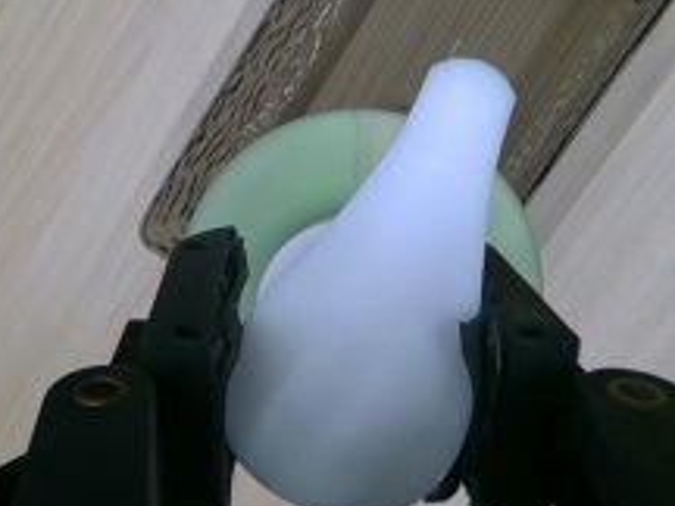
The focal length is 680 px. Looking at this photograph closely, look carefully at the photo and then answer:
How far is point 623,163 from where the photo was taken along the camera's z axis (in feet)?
1.283

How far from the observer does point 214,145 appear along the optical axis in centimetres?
36.6

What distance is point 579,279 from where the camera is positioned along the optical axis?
400 mm

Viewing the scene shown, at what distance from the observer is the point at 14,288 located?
0.435 m

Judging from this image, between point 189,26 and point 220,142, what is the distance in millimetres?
86

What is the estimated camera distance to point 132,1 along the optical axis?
40.9 centimetres

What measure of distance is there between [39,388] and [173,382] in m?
0.415

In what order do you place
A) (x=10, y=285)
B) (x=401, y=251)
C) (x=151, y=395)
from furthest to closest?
(x=10, y=285) > (x=401, y=251) > (x=151, y=395)

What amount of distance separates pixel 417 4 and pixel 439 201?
32.6 centimetres

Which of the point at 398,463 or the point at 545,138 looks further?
the point at 545,138

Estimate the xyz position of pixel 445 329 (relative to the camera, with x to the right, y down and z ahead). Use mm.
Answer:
(14, 10, 91)

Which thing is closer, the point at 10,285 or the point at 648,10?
the point at 648,10

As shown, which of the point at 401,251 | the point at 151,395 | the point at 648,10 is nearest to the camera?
the point at 151,395

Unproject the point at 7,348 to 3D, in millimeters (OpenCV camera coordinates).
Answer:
(-224, 65, 440)

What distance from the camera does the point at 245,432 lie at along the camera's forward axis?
91mm

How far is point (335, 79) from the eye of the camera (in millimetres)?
399

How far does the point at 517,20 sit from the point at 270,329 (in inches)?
13.53

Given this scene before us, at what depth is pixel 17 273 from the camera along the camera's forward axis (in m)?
0.434

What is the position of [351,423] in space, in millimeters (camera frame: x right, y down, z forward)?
(2, 22, 88)

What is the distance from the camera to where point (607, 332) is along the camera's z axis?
0.401 meters

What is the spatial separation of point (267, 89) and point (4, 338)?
24.5cm

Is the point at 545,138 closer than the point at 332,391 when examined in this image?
No

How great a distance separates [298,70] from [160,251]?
137mm
